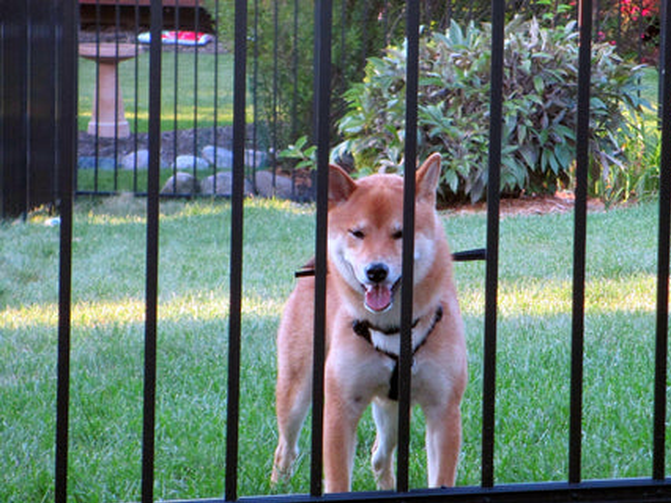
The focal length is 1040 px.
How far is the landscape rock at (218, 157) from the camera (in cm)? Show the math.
Opposite edges: (200, 153), (232, 161)
True size ≈ 40.2 cm
Size in pixels = sqrt((232 - 200)^2 + (161 - 153)^2) = 33 px
Depth = focal length * true size / size in pixels = 1040 * 40.2 / 33 = 1266.9 cm
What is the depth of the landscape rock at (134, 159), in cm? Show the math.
Opposite edges: (121, 160), (148, 160)
True size ≈ 33.4 cm
Size in pixels = 148 - 121 = 27 px
Depth = focal length * true size / size in pixels = 1040 * 33.4 / 27 = 1286.5 cm
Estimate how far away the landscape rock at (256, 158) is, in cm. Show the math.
Opposite edges: (244, 158), (267, 158)
True size ≈ 27.8 cm
Size in pixels = 267 - 244 = 23 px
Depth = focal length * true size / size in pixels = 1040 * 27.8 / 23 = 1257.0 cm
